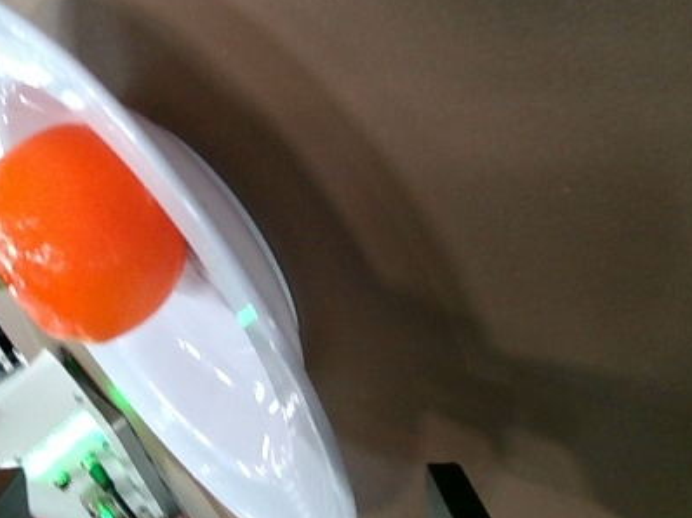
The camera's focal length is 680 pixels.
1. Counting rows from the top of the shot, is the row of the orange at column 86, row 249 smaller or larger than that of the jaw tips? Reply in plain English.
The row number is smaller for the orange at column 86, row 249.
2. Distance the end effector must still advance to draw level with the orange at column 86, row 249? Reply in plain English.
Roughly 45 mm.
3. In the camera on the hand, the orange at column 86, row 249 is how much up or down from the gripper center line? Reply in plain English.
Shift 49 mm up to line up.
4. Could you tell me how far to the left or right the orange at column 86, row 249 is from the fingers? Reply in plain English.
45 mm left, approximately.
